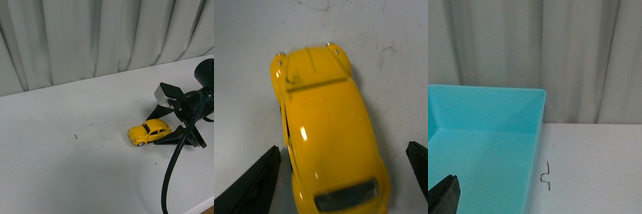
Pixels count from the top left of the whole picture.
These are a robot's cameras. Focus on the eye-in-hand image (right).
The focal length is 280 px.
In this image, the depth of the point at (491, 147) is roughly 54cm.
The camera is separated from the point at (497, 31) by 51cm.
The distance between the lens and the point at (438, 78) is 56cm.
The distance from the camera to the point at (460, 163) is 50cm.
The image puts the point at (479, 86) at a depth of 54cm.
